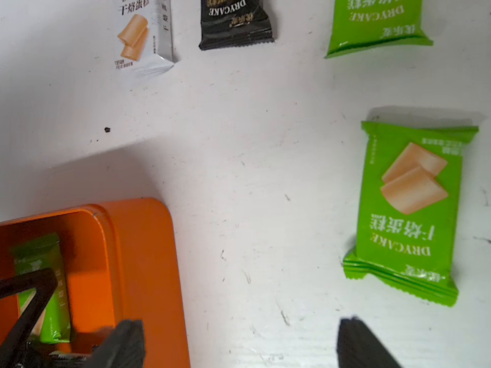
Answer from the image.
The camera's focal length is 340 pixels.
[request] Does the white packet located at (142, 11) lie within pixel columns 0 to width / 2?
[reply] Yes
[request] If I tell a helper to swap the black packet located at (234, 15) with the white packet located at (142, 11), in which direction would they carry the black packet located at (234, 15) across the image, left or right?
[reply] Left
